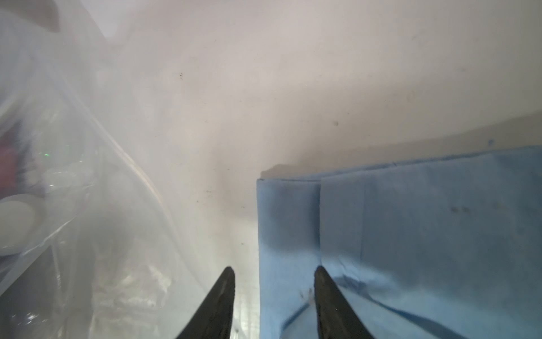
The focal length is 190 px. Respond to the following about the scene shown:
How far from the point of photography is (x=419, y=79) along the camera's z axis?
0.140 m

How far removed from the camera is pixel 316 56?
15.7 centimetres

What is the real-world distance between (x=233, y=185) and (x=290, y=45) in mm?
121

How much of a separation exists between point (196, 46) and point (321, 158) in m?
0.154

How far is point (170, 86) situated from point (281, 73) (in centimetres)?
10.8

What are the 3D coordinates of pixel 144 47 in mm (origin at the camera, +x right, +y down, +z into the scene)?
(-130, -115, 195)

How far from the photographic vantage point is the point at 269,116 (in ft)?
0.523

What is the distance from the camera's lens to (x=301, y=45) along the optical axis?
0.161m

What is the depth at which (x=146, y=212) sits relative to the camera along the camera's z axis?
6.90 inches

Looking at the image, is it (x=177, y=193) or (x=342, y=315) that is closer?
(x=342, y=315)

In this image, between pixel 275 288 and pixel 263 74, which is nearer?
pixel 275 288

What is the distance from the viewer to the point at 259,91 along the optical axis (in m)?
0.164

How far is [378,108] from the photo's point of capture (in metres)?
0.143

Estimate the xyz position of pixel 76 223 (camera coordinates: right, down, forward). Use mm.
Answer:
(-195, 52, 190)

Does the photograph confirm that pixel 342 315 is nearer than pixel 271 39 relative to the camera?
Yes

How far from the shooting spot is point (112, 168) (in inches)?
7.38

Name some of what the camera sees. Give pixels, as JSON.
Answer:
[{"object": "folded shirt", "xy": [410, 234]}]

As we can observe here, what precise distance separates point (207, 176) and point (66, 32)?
0.799ft
